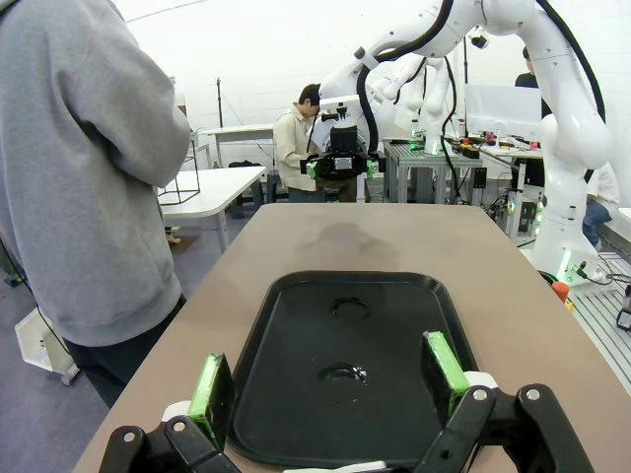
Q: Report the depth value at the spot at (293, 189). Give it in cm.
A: 257.6 centimeters
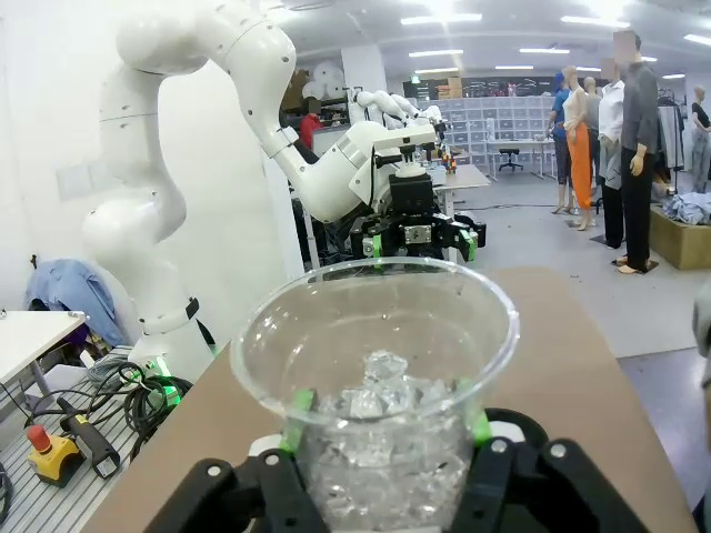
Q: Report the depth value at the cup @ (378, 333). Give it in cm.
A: 15.5 centimeters
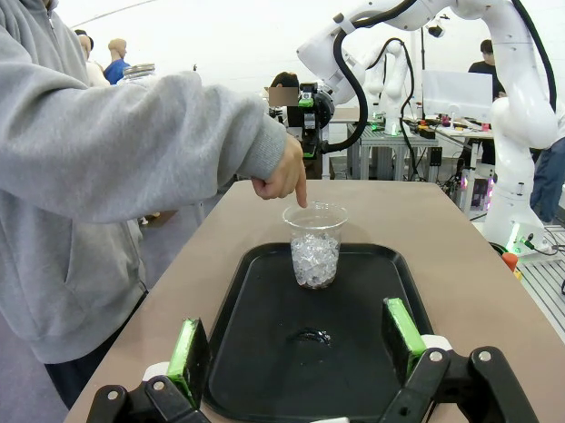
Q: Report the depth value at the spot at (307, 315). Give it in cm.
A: 41.6 centimeters
